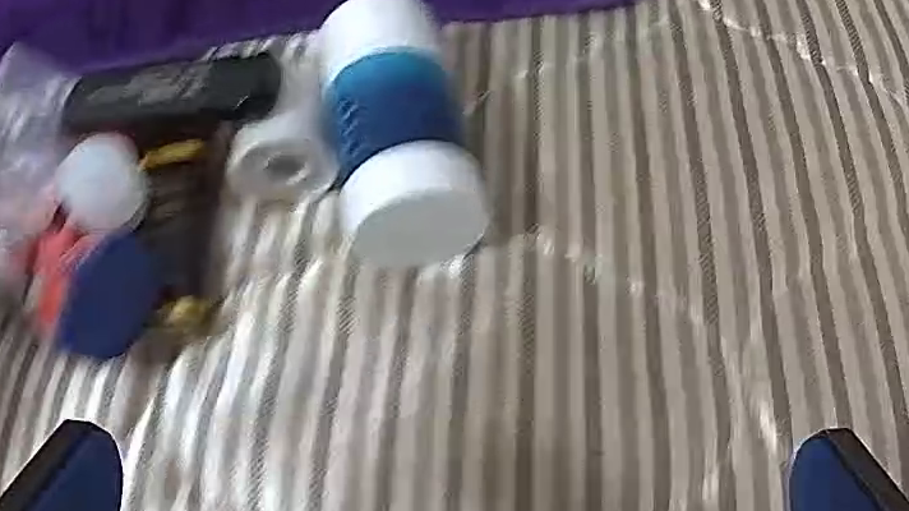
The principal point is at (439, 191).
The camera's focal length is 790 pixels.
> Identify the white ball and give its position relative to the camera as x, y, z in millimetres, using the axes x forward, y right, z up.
(202, -98, 4)
